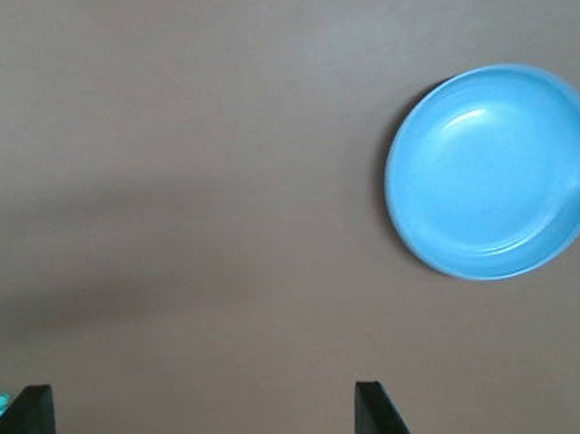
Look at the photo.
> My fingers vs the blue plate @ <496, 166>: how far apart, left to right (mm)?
256mm to the right
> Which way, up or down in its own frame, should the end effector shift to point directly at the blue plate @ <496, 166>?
up
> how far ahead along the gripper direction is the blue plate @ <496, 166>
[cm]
32.3cm
